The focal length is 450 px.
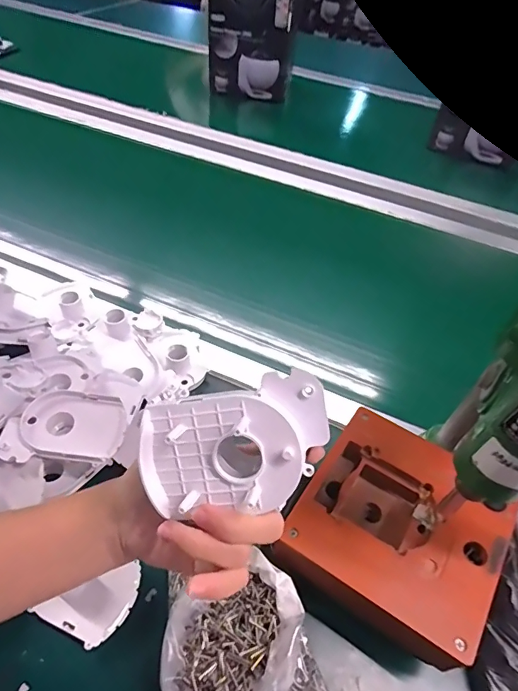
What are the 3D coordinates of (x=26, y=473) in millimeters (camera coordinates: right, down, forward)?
(-201, 111, 371)

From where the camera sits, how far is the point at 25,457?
14.33 inches

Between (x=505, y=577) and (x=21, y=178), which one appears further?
(x=21, y=178)

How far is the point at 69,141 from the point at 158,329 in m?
0.692

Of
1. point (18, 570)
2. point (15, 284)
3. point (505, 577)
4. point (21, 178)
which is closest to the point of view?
point (18, 570)

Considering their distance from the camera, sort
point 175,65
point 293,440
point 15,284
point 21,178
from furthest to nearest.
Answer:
1. point 175,65
2. point 21,178
3. point 15,284
4. point 293,440

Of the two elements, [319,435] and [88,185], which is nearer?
[319,435]

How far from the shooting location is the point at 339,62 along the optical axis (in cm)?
197.3

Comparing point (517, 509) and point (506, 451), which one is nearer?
point (506, 451)

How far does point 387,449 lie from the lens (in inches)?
15.38

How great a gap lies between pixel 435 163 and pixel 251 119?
0.418 meters

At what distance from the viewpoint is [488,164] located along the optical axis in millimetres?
916

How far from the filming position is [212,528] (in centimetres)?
22.3

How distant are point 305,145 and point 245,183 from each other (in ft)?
1.068

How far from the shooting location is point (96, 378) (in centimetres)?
44.7

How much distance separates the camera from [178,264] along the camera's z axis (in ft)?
4.161

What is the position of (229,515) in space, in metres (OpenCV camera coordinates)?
(-0.015, 0.089, 0.226)

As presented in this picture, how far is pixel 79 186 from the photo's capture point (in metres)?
1.093

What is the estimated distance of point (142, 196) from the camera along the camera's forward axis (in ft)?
3.847

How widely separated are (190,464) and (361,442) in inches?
8.26

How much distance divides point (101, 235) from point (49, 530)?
1.043 meters

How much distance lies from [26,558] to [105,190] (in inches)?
40.41

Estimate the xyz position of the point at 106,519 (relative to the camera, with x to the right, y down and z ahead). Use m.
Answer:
(-0.090, 0.104, 0.254)
